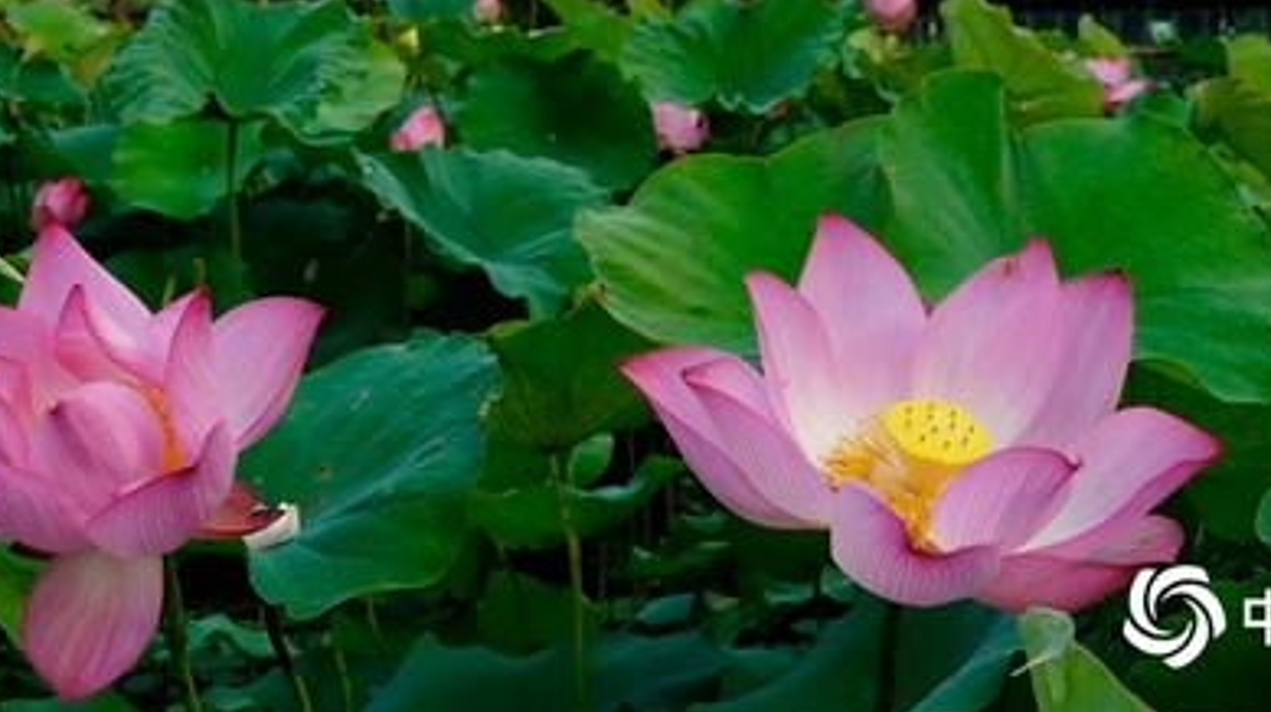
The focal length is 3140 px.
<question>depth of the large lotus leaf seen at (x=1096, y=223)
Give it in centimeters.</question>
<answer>144.5</answer>
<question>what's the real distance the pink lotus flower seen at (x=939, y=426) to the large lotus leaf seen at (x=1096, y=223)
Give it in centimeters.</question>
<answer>29.3</answer>
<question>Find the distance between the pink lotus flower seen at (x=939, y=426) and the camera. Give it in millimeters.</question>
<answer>1180</answer>
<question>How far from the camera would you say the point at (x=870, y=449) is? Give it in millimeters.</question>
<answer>1173</answer>
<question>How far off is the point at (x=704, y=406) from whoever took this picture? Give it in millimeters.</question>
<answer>1090</answer>
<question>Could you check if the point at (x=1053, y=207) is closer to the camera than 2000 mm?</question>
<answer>yes</answer>
